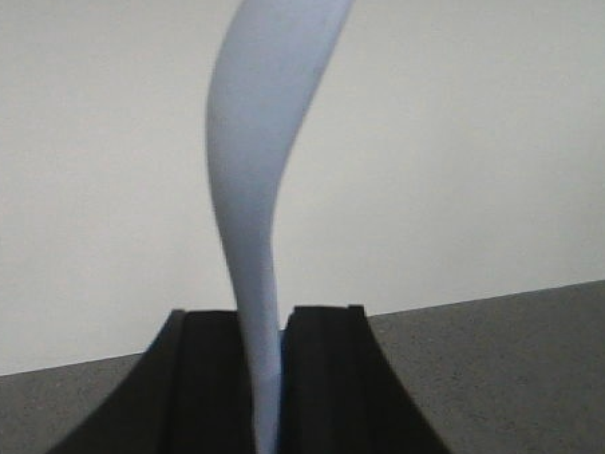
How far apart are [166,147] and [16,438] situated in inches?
11.92

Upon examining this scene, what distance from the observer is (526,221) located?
0.78 meters

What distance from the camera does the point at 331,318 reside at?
0.367ft

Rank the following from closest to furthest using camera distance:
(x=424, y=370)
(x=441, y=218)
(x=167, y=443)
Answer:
(x=167, y=443)
(x=424, y=370)
(x=441, y=218)

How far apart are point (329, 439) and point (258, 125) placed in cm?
4.2

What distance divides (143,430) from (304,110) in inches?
1.74

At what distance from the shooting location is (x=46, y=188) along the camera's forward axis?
0.65 meters

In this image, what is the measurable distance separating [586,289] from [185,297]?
1.519 ft

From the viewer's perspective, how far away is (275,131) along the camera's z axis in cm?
8.7

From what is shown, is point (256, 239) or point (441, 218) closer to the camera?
point (256, 239)

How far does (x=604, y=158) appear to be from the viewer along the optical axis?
0.77 metres

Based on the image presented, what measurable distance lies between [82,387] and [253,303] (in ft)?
2.09

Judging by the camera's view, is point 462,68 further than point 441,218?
No

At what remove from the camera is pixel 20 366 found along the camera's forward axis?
2.318 ft

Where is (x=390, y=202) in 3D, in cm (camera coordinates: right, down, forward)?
(9.6, -2.7, 73.5)

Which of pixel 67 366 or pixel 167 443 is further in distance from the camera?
pixel 67 366

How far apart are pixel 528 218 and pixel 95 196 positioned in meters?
0.48

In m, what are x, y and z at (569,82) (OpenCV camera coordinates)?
(0.288, -0.157, 0.732)

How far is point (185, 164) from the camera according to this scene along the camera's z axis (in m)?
0.67

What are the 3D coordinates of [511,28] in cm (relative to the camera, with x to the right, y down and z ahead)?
(21.8, -20.7, 69.9)

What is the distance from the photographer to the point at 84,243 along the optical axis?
0.68m

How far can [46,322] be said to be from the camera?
0.70 m

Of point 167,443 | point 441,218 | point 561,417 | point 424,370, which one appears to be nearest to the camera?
point 167,443
